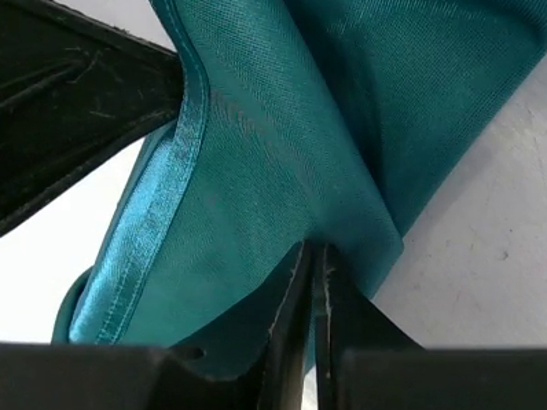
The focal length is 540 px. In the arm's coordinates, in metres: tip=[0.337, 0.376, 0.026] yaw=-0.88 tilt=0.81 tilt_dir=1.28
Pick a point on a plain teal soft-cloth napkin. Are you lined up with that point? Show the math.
Plain teal soft-cloth napkin: pixel (356, 8)
Going straight down, the gripper lands at: (326, 250)
Gap right in the picture: about 0.015 m
Gap up in the picture: about 0.064 m
Picture right, in the arm's axes = (cos(yaw), sin(yaw)) = (cos(-0.88), sin(-0.88)) = (0.637, -0.771)
Picture up, in the arm's axes = (-sin(yaw), cos(yaw)) = (0.771, 0.637)
Move = gap right * picture right + gap up * picture up = 0.015 * (0.637, -0.771) + 0.064 * (0.771, 0.637) = (0.059, 0.029) m
Target = tip + move = (0.337, 0.376) + (0.059, 0.029) = (0.396, 0.405) m
Distance to move = sqrt(0.059^2 + 0.029^2) = 0.066 m
Lined up (within 0.02 m)? 0.066 >= 0.02, so no
